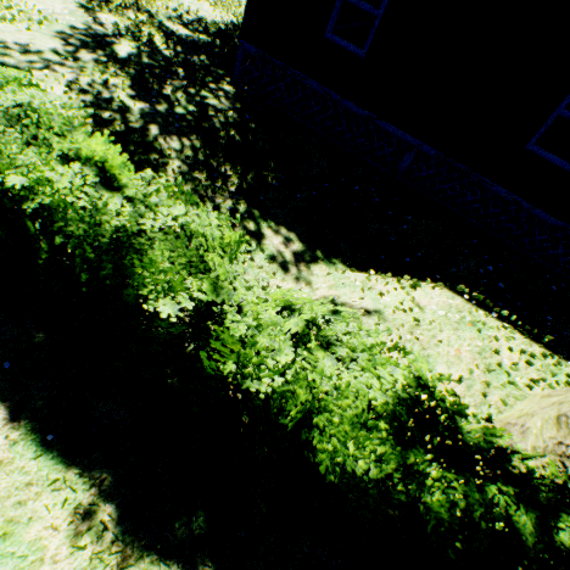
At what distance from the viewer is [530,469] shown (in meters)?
2.87

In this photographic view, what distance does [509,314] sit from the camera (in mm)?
6616

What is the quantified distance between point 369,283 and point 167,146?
4.68 m

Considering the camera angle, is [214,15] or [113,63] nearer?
[113,63]

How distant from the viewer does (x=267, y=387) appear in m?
2.87

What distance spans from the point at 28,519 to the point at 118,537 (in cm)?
73

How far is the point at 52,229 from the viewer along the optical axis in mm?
3375

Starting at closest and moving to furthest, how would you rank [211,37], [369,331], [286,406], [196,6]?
[286,406] → [369,331] → [211,37] → [196,6]

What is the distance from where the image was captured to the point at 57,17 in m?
10.1

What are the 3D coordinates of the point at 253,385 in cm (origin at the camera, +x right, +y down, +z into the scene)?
(-23, 76, 283)

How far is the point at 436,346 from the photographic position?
18.2 ft

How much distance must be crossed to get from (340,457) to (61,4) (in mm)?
13265

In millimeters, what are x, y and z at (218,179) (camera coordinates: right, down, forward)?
(-1249, -1945, 7512)

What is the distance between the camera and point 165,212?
3.57 metres

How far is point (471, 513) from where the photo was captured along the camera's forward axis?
258 centimetres

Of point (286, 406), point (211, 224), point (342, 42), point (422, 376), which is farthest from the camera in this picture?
point (342, 42)

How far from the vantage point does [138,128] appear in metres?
7.81

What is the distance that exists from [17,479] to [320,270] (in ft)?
16.1

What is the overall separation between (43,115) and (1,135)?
42cm

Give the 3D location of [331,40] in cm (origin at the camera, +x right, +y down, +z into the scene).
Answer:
(105, -541, 924)

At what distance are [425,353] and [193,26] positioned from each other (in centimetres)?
1273

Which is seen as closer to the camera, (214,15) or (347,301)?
(347,301)
